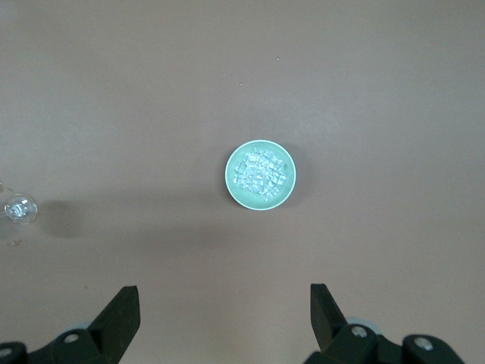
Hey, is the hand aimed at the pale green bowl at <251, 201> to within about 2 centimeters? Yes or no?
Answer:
No.
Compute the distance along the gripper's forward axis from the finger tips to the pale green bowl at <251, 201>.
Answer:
Still 0.428 meters.
